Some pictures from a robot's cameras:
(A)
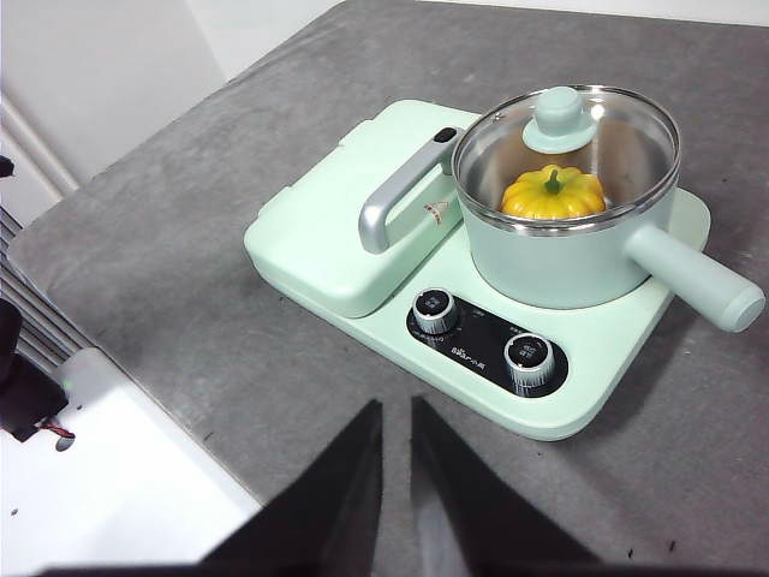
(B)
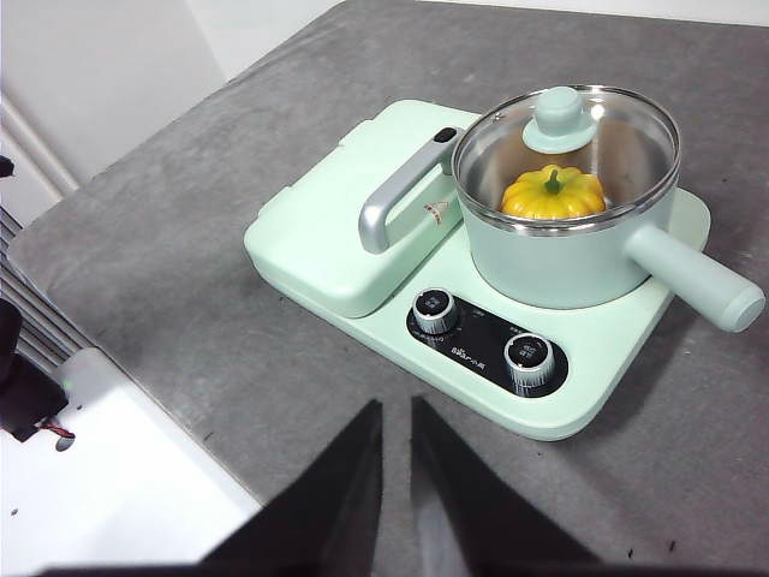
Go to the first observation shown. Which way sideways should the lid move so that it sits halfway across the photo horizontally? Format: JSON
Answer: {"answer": "left"}
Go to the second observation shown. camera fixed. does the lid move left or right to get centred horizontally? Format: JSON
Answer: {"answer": "left"}
